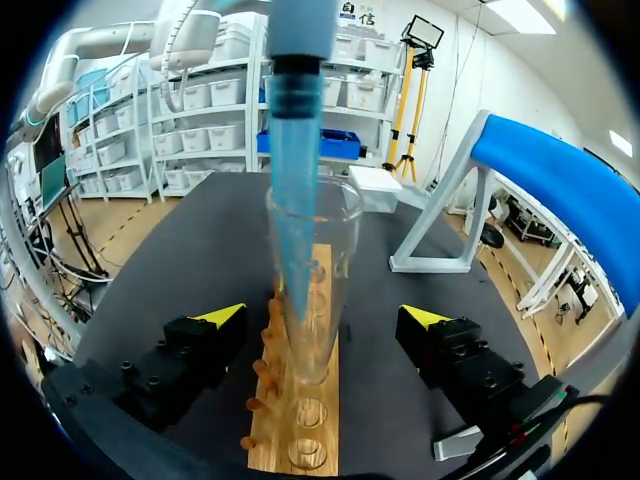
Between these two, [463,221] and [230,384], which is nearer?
[230,384]

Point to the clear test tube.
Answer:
(318, 331)

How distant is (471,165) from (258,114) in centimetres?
175.0

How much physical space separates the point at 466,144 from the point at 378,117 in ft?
4.934

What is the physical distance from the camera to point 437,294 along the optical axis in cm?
28.4

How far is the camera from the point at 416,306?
26.5 centimetres

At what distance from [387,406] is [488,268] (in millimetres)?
2026

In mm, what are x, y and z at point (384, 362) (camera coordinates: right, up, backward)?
(67, -145, -198)

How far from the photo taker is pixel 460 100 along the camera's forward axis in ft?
5.632

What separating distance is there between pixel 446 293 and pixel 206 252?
0.398 meters

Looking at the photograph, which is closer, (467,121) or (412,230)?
(412,230)

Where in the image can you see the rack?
(305, 444)

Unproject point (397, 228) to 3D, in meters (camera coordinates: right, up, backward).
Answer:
(0.154, 0.010, -0.427)

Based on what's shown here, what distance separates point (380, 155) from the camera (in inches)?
73.87

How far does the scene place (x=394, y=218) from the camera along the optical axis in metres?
0.462

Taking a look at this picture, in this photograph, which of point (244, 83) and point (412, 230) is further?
point (244, 83)

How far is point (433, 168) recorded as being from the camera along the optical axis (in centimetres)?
223.6

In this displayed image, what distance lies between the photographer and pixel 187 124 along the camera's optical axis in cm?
183.7

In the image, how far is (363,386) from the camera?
6.84 inches
